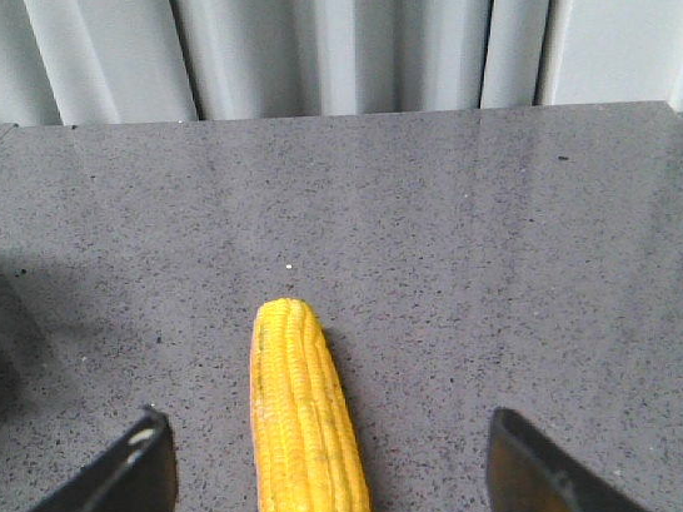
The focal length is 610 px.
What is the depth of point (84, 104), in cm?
66.2
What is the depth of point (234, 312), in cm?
42.4
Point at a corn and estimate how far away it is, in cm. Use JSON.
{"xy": [313, 487], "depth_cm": 26.5}
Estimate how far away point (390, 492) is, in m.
0.313
